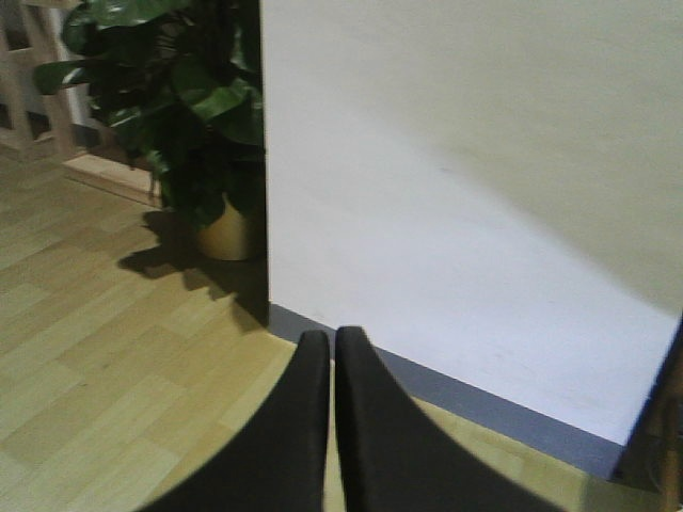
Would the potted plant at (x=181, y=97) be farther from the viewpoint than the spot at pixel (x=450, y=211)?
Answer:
yes
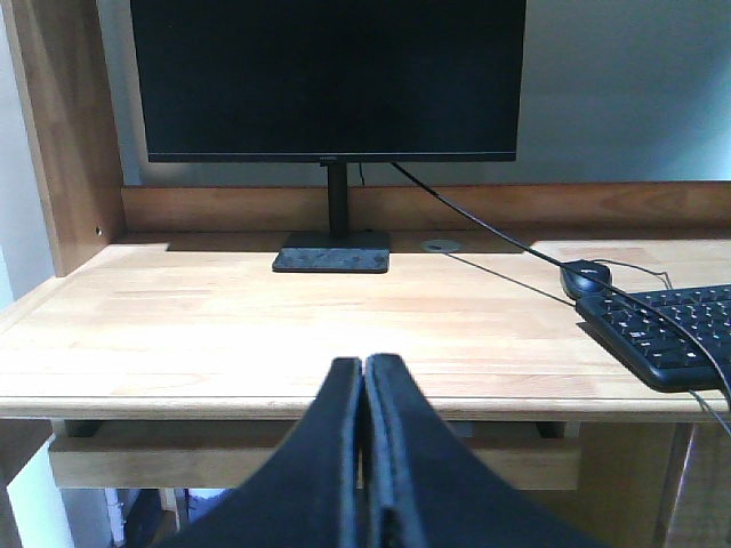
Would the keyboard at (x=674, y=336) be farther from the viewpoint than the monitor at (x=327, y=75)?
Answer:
no
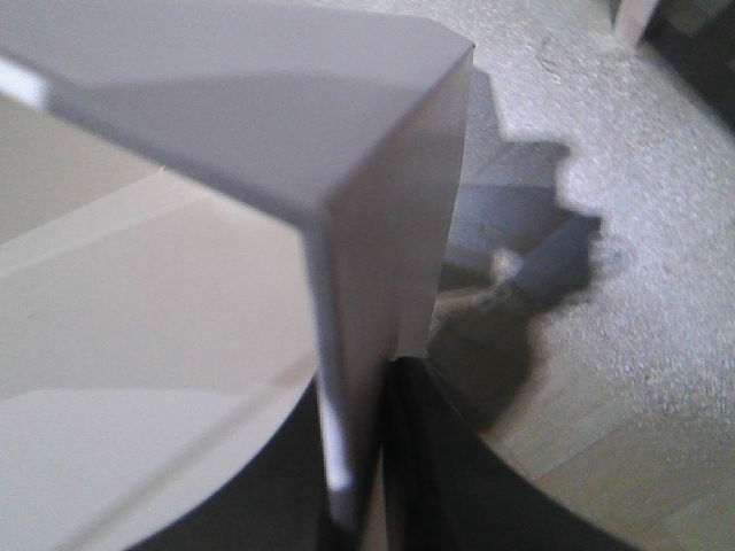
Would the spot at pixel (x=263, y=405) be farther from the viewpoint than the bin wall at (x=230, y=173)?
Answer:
yes
